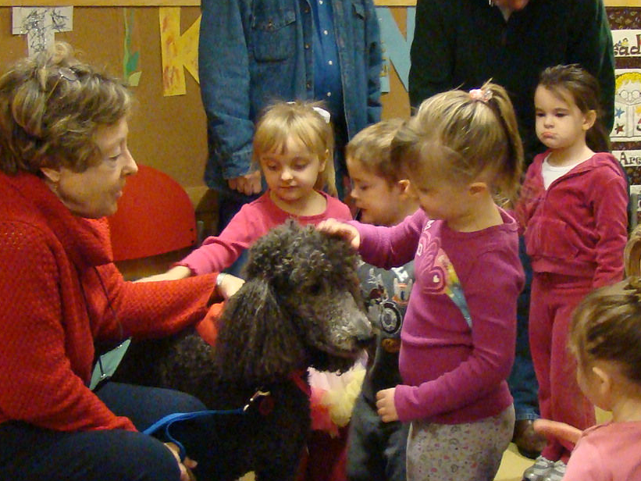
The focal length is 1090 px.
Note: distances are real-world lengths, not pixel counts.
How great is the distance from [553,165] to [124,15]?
180 cm

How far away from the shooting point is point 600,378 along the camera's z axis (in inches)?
68.9

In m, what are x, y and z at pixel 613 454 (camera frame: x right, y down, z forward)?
(0.47, 0.34, 1.70)

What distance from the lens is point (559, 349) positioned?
3.53 meters

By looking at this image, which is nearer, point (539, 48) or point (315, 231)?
point (315, 231)

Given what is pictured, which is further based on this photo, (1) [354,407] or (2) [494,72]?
(2) [494,72]

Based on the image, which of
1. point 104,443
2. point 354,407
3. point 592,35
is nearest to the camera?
point 104,443

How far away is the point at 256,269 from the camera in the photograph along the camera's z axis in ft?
8.01

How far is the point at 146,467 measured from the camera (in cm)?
215

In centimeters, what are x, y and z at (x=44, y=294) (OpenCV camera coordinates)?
(-53, 11, 217)

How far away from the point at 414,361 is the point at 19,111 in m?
0.96

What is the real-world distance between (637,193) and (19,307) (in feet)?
13.4

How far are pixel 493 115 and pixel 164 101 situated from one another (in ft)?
7.99

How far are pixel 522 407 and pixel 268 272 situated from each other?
1.86m

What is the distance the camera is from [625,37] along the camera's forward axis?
5396 millimetres

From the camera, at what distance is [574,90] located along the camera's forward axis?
3.42 meters

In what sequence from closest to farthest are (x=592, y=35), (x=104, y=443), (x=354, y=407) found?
(x=104, y=443)
(x=354, y=407)
(x=592, y=35)

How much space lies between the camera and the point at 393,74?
16.4 feet

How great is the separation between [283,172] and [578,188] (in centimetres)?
97

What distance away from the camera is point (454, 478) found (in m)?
2.26

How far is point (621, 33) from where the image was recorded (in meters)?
5.39

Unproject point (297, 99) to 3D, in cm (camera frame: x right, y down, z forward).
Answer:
(-8, -51, 395)

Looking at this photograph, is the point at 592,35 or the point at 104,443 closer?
the point at 104,443
